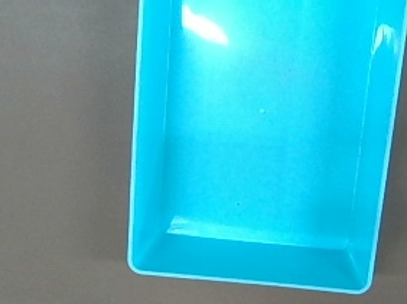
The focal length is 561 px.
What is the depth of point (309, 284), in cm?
56.0
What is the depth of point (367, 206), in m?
0.582
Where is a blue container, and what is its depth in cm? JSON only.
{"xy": [266, 113], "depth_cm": 61.9}
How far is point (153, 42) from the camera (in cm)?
54.8
